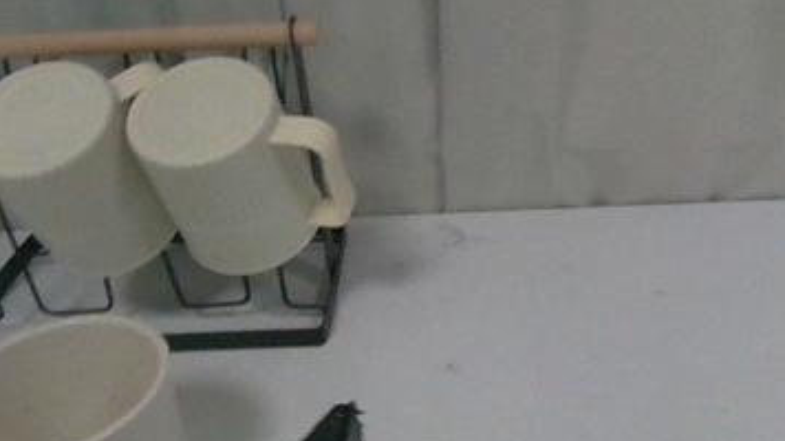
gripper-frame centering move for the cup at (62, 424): 208 mm left, 216 mm down
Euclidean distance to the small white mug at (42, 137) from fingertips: 397 mm
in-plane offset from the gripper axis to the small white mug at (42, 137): 226 mm left, 109 mm down
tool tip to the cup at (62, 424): 374 mm
